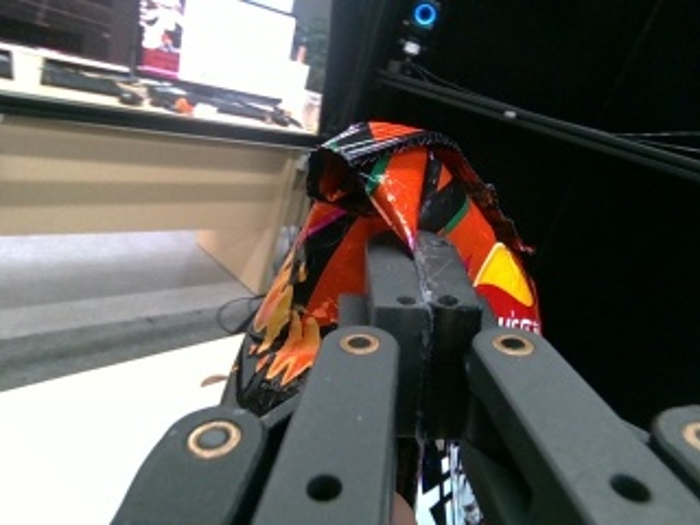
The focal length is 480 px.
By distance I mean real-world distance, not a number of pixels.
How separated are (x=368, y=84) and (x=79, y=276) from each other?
1.37 m

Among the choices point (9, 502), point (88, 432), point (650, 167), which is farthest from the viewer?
point (650, 167)

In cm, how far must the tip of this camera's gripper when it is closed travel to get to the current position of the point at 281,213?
196.2

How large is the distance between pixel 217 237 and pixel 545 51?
169.5 cm

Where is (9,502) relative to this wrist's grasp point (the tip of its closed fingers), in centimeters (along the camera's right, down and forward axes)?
(-26.2, 17.4, 23.9)

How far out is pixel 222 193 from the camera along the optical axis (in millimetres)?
1811

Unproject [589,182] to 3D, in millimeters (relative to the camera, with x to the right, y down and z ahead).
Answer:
(601, -200, 1175)

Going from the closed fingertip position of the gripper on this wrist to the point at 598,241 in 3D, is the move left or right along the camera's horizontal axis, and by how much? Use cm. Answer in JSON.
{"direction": "right", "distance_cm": 61.2}

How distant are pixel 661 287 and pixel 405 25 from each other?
101.8 cm

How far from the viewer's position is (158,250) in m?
2.31

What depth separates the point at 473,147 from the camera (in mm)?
1368

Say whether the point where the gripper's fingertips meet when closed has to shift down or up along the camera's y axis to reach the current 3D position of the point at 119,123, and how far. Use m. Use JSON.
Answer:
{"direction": "up", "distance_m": 0.325}

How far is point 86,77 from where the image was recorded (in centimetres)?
154.0

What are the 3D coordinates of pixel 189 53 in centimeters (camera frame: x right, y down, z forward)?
(-63.5, -82.6, 188.3)

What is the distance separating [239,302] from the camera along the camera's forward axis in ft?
6.78

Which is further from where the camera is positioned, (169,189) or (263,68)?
(263,68)

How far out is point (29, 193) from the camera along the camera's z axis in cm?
135.9

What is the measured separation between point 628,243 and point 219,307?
4.988 feet

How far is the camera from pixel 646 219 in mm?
1103

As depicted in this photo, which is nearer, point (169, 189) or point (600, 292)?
point (600, 292)

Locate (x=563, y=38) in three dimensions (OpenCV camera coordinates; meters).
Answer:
(0.547, -0.574, 1.199)

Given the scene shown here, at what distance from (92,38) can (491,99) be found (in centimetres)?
135.3

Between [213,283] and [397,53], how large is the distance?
1.28m

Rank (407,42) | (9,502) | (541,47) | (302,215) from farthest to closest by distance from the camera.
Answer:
(302,215) > (407,42) > (541,47) > (9,502)

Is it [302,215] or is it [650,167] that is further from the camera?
[302,215]

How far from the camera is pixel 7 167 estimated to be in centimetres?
129.4

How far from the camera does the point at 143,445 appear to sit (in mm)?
426
